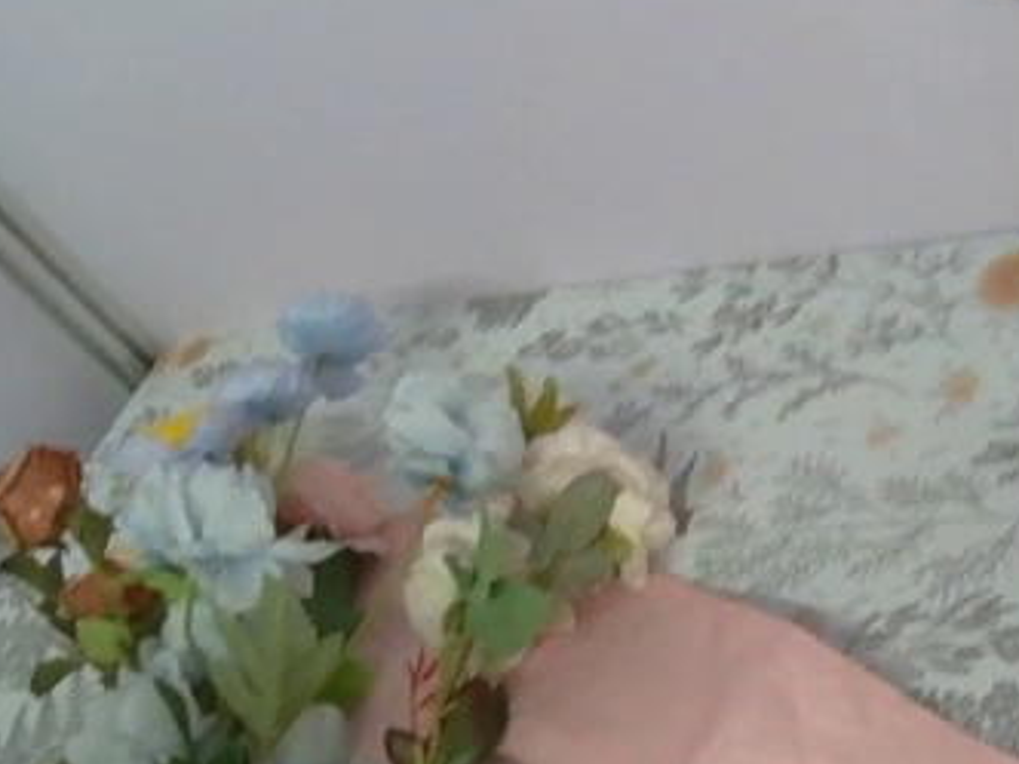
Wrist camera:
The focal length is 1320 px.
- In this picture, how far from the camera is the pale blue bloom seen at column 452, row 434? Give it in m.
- approximately 0.525 meters
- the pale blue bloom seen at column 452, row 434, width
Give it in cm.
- approximately 5.5 centimeters
